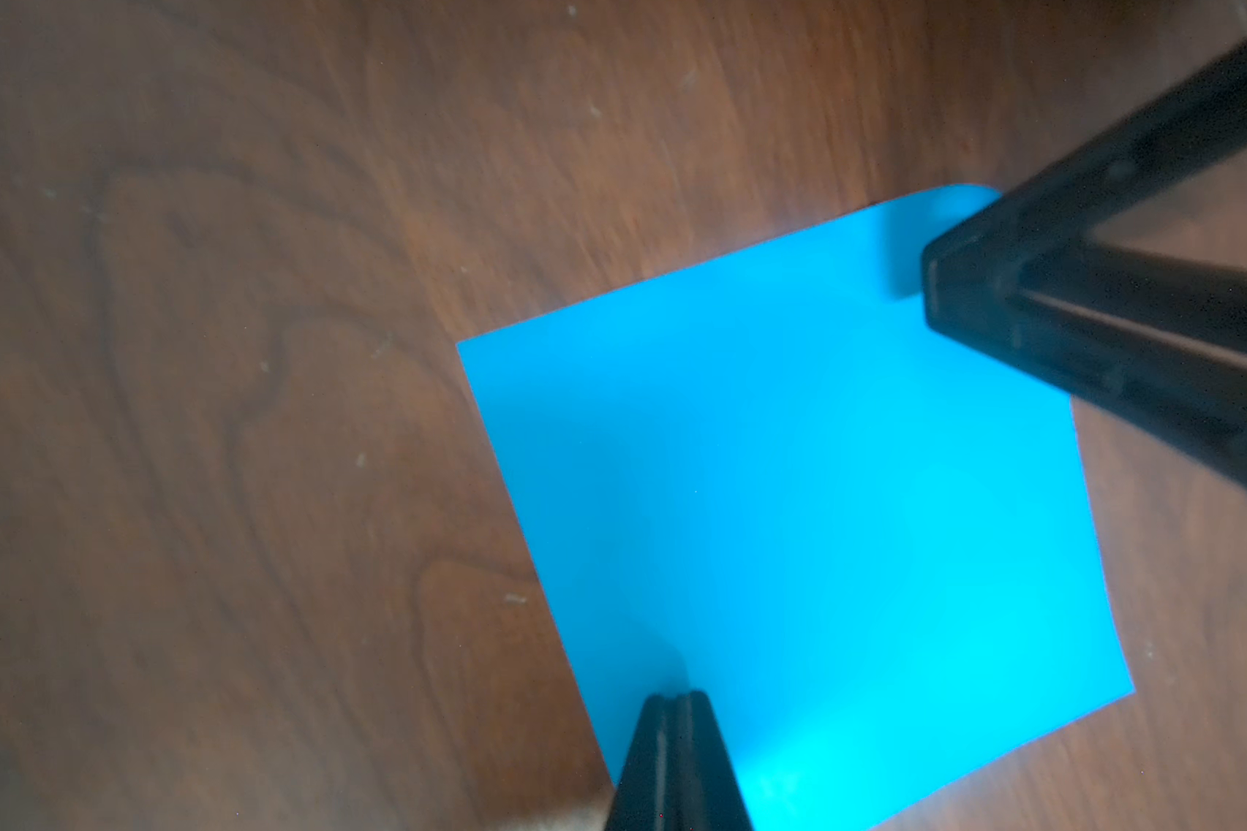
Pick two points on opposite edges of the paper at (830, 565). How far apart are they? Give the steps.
Real size ≈ 11.5 cm
Endpoints: (721, 258), (915, 801)
Apparent size = sqrt((915 - 721)^2 + (801 - 258)^2) = 577 px
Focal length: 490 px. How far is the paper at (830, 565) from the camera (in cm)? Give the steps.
Depth = focal length * real size / apparent size = 490 * 11.5 / 577 = 9.8 cm
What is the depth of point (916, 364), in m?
0.10
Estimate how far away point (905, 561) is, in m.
0.10
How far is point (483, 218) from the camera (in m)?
0.09
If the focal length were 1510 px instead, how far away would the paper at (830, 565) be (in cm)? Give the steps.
Depth = focal length * real size / apparent size = 1510 * 11.5 / 577 = 30.1 cm
